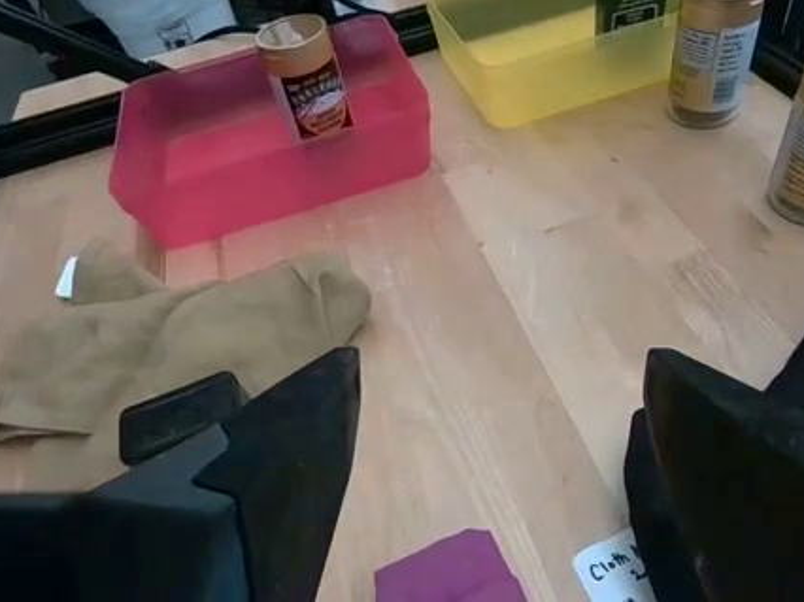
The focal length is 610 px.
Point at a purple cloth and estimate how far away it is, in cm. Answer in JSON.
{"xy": [455, 572], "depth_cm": 27.9}
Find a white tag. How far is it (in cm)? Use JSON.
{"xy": [612, 572], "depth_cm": 28.9}
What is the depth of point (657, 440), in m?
0.10
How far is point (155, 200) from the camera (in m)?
0.46
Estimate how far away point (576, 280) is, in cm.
41.7
